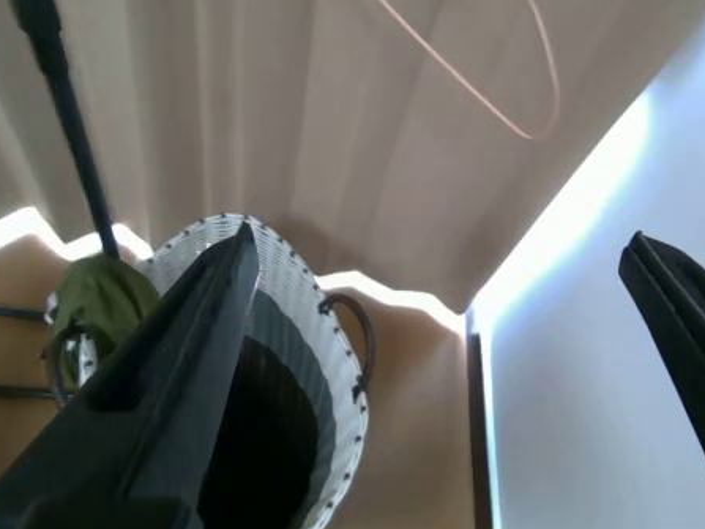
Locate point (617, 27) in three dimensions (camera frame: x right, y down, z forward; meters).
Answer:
(0.379, -0.339, 0.696)

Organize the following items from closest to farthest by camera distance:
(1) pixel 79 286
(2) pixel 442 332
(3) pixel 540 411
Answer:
1. (1) pixel 79 286
2. (3) pixel 540 411
3. (2) pixel 442 332

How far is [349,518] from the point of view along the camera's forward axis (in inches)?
37.29

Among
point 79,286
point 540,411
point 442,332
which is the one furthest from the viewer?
point 442,332

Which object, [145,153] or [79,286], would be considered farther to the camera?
[145,153]

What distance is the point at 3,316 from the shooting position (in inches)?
40.77

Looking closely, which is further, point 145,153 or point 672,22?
point 145,153

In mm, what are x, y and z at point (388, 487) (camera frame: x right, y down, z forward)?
(72, 434, 988)

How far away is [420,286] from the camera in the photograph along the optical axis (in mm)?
1246

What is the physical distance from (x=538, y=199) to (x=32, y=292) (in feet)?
3.374

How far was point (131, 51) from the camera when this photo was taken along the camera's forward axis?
776 millimetres

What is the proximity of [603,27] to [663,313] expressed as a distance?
0.698m

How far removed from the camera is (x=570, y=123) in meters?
0.854

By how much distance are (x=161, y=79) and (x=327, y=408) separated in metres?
0.566

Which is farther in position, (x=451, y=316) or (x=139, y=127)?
(x=451, y=316)

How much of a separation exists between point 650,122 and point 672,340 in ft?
2.354

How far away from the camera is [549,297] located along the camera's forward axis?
0.885 meters

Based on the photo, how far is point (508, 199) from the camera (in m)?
1.034

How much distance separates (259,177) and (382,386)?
508 millimetres

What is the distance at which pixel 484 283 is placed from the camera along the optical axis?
3.760ft

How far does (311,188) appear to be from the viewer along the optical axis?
1.071 metres

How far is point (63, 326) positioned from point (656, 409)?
74.1cm

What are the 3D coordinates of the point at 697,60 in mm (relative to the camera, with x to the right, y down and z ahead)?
(481, -284, 664)
